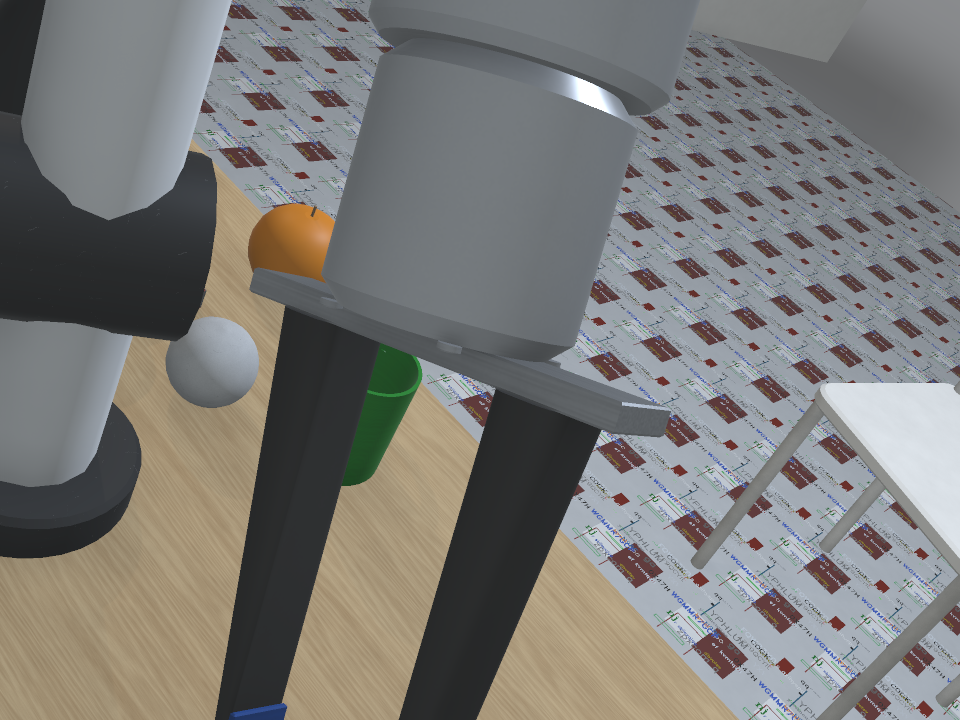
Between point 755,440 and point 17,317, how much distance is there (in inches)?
89.07

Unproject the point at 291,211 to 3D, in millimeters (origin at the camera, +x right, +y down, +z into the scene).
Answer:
(-157, -124, 977)

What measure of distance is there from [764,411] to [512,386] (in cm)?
267.7

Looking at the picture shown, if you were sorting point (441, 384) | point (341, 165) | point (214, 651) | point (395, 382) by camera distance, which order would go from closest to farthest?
point (214, 651) < point (395, 382) < point (441, 384) < point (341, 165)

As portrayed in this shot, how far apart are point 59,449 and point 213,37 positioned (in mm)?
270

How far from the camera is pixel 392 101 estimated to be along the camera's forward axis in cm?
22.6

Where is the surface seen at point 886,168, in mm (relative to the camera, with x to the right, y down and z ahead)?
(1618, -762, 4662)

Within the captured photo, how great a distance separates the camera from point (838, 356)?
3.203 meters

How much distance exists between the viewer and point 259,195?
2618 millimetres

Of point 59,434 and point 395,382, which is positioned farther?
point 395,382

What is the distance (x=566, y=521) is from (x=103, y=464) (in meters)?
1.532

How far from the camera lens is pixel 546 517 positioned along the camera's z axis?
0.229 m

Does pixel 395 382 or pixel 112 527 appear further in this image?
pixel 395 382

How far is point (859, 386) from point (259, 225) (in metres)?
1.398

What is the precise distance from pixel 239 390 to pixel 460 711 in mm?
631

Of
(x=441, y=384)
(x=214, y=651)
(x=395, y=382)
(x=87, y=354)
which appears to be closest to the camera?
(x=87, y=354)

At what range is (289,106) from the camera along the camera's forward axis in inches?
117.92

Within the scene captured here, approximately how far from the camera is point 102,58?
0.547m

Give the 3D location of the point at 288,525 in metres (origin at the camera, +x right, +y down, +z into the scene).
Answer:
(-0.043, 0.037, 0.263)

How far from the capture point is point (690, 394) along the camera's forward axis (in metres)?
2.731

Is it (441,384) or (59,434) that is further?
(441,384)

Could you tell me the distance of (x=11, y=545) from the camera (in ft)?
2.263

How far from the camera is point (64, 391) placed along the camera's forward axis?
0.661 m
